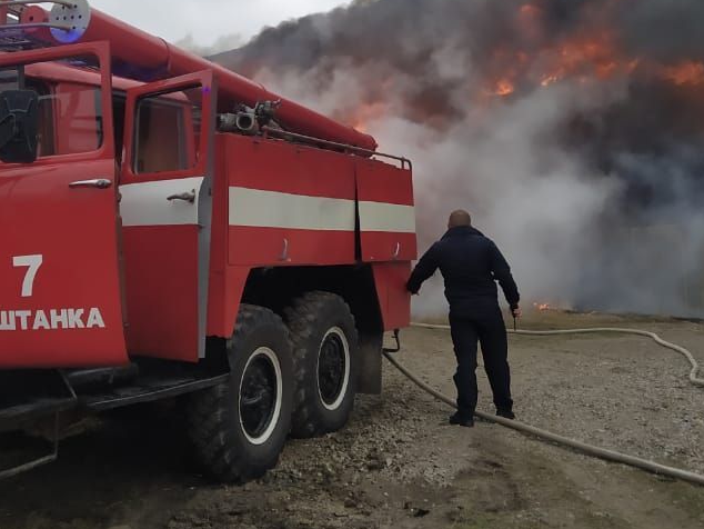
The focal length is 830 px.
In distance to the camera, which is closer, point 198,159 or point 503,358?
point 198,159

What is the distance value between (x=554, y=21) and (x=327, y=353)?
19013 mm

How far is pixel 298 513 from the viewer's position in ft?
17.4

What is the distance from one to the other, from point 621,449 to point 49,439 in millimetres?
4377

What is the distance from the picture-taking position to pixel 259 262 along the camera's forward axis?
229 inches

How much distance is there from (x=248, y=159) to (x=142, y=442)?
8.39ft

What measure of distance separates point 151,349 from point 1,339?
126 cm

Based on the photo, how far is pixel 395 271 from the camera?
8577 millimetres

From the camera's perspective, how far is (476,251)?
25.9 feet

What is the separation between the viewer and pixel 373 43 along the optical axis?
2448 cm

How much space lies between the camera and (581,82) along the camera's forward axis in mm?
23140

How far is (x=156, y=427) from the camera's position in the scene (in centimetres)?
675

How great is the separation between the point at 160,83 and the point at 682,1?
20.7 m

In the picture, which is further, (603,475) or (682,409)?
(682,409)

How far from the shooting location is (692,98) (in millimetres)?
23308

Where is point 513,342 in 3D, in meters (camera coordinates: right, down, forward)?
(2.53, 1.20, 13.72)

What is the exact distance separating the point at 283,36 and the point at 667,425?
72.3 ft

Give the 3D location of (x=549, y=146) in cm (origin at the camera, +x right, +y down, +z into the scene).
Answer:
(524, -321, 2257)

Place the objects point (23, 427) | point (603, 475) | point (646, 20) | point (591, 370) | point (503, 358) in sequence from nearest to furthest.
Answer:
point (23, 427)
point (603, 475)
point (503, 358)
point (591, 370)
point (646, 20)

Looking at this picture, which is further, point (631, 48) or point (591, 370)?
point (631, 48)

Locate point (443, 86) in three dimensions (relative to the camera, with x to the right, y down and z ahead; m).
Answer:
(2.54, -4.98, 23.02)

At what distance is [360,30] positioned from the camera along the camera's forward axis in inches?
986

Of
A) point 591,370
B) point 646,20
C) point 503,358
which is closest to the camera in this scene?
point 503,358
